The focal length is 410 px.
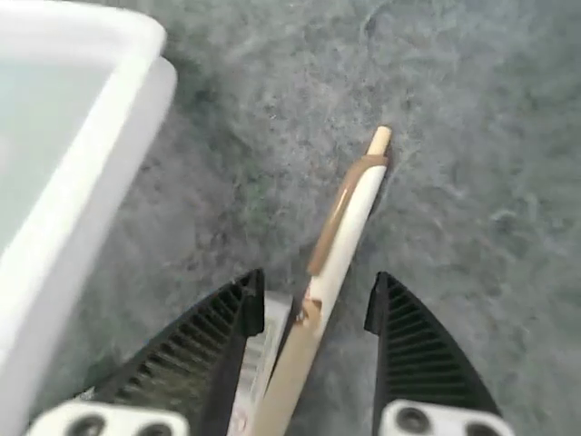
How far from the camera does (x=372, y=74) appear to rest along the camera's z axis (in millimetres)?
164

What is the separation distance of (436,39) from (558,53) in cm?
4.7

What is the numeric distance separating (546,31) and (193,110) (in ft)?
0.470

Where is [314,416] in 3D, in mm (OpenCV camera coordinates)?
(6, 74, 154)

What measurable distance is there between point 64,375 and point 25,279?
0.225 feet

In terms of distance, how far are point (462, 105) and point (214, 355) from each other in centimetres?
13.0

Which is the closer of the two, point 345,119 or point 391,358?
point 391,358

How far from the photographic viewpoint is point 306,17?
16.8cm

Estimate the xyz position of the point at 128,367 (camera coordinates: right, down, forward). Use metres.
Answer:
(-0.037, 0.032, 0.089)

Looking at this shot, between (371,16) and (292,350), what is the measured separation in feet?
0.437

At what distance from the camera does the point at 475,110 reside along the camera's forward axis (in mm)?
160

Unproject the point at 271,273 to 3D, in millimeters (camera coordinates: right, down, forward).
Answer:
(-11, 22, 160)

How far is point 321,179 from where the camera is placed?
161 mm

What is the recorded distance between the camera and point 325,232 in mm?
149

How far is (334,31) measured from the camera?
0.545ft

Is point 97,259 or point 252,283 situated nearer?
point 252,283

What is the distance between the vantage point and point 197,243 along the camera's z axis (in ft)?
0.537

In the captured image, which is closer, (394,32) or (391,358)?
(391,358)

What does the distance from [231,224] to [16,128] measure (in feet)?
0.327

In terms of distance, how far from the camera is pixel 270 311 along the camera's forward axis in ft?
0.491

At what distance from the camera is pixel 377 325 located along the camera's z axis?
11.5 centimetres
